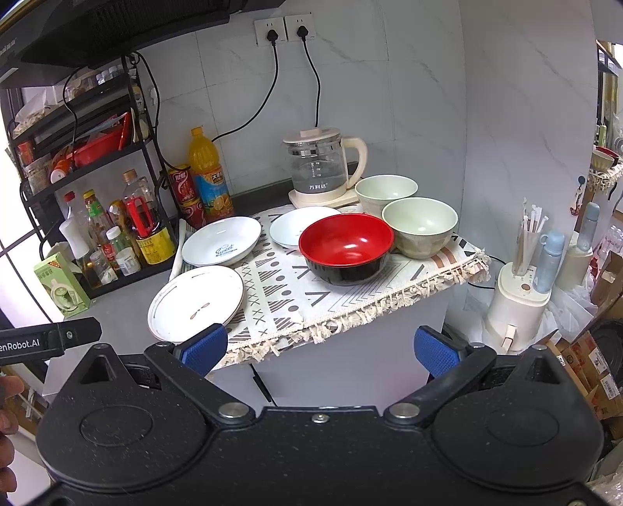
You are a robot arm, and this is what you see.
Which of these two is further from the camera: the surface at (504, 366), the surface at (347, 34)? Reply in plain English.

Of the surface at (504, 366) and the surface at (347, 34), the one sitting further away is the surface at (347, 34).

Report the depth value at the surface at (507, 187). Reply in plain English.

The estimated depth of the surface at (507, 187) from the camera is 935 millimeters.

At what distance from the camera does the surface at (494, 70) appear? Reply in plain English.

The camera sees the surface at (494, 70) at a depth of 748 millimeters.

